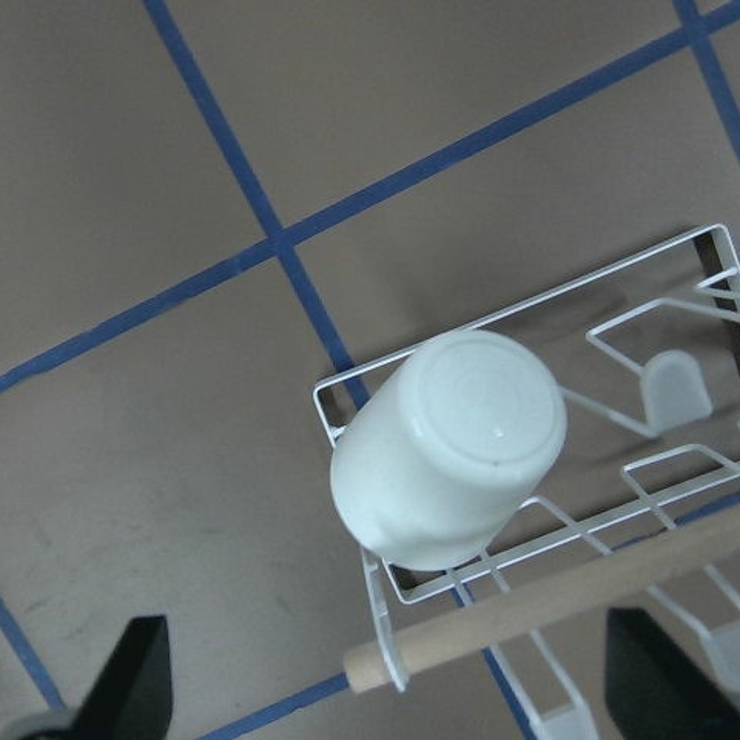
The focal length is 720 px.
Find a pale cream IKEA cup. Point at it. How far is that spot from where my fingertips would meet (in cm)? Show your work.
Where the fingertips would meet: pixel (382, 628), depth: about 16.0 cm
Pale cream IKEA cup: pixel (458, 435), depth: about 22.2 cm
Ahead = object depth - fingertip depth = 22.2 - 16.0 = 6.2 cm
Right of the fingertips: about 2.8 cm
Down from the fingertips: about -3.7 cm
Straight-line distance = sqrt(ahead^2 + right^2 + down^2) = sqrt(6.2^2 + 2.8^2 + (-3.7)^2) = 7.7 cm
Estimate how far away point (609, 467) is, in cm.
39.4
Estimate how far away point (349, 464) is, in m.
0.27
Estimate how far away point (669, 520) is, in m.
0.39
